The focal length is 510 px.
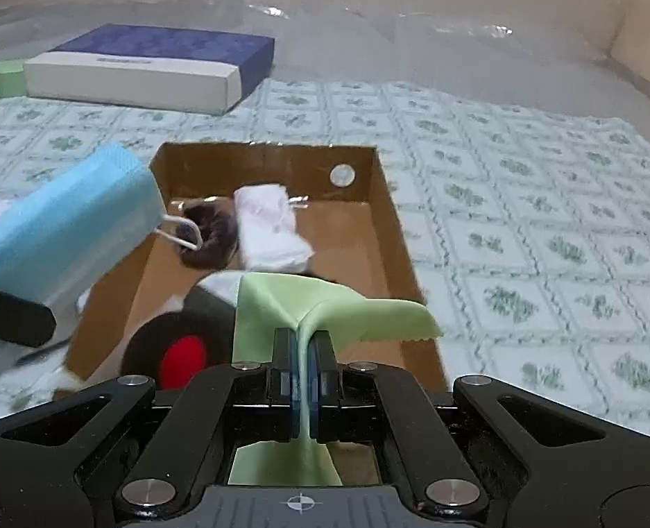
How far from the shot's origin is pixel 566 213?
58.1cm

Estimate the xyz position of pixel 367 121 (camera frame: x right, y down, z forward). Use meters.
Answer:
(0.060, -0.197, 0.699)

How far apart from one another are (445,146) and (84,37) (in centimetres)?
66.3

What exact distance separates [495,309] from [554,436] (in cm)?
37.6

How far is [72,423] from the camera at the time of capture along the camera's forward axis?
2.99 inches

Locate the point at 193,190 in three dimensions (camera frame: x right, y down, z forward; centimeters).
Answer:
(-13.3, -7.4, 51.2)

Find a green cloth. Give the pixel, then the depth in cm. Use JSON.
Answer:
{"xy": [295, 301], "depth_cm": 15.3}

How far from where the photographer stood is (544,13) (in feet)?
4.572

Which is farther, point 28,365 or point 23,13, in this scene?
point 23,13

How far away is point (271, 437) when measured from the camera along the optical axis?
0.095 metres

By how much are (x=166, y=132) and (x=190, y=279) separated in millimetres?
298

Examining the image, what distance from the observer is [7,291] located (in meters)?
0.175

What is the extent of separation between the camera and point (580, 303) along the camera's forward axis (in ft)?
1.491

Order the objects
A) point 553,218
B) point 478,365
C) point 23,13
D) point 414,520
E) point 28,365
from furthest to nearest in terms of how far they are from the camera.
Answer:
1. point 23,13
2. point 553,218
3. point 478,365
4. point 28,365
5. point 414,520

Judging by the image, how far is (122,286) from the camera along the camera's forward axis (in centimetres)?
36.5

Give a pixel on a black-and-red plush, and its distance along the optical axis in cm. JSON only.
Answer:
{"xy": [173, 350], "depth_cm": 30.9}

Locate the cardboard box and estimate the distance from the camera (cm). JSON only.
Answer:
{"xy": [392, 225], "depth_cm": 42.4}

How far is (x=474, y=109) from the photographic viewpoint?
0.801m

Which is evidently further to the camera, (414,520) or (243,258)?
(243,258)

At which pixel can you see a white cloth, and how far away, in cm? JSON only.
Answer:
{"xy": [270, 228], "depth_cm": 44.9}

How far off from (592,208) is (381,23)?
885mm
